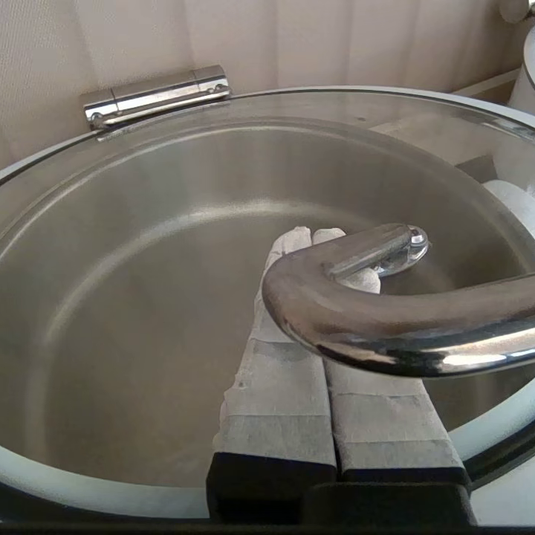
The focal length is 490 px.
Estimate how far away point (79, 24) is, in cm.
33.4
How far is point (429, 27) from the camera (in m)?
0.467
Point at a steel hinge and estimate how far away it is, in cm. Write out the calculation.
Pixel: (117, 105)
Edge pixels: (85, 113), (226, 77)
Apparent size = sqrt((226 - 85)**2 + (113 - 77)**2) = 146 px
Physical size ~ 11.3 cm
Distance from the camera = focal length * physical size / apparent size = 490 * 11.3 / 146 = 37.9 cm
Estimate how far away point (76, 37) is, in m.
0.340
